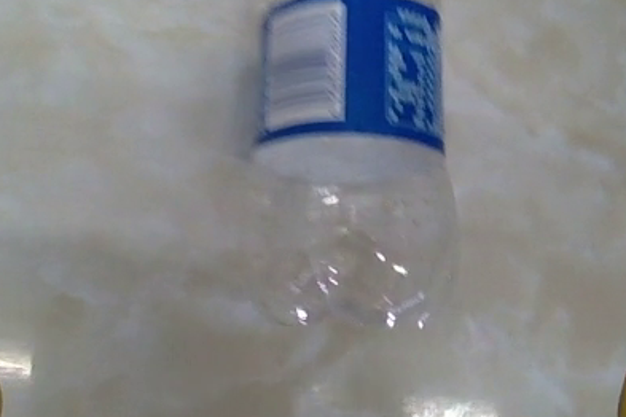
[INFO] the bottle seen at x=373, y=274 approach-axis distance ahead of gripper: 0.106 m
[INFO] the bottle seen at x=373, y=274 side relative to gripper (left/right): Right
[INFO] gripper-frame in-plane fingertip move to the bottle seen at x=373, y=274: Right by 0.022 m, then down by 0.060 m
